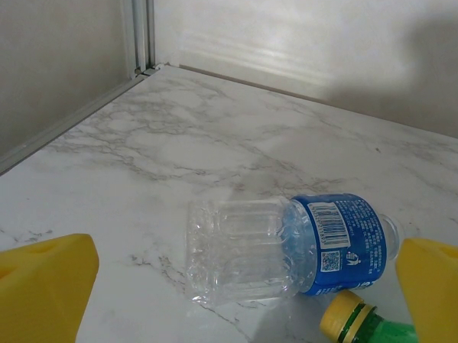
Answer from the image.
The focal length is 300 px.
<question>Is the green bottle at (359, 326) to the gripper's left or to its right?</question>
<answer>right</answer>
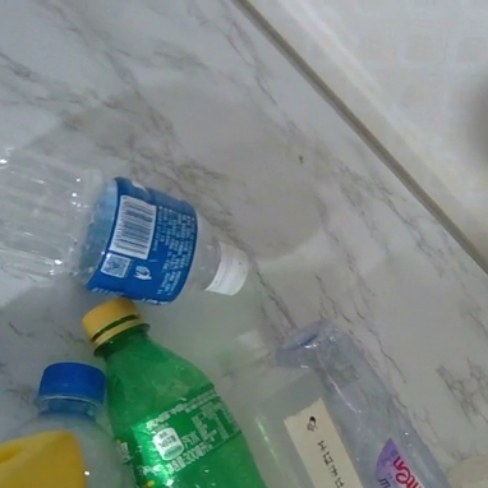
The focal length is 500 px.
<question>Is the green bottle to the gripper's left or to its right?</question>
<answer>left</answer>
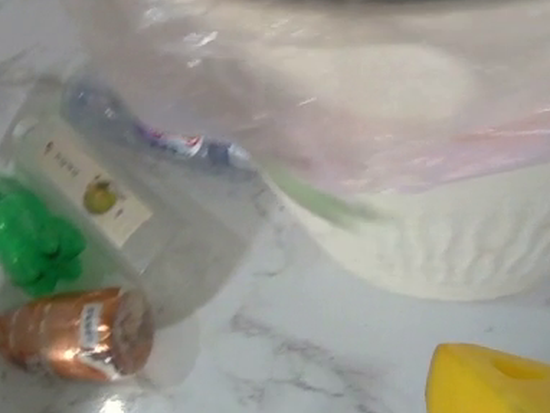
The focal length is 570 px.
<question>Is the green bottle at (16, 226) to the gripper's left or to its right?</question>
<answer>left</answer>
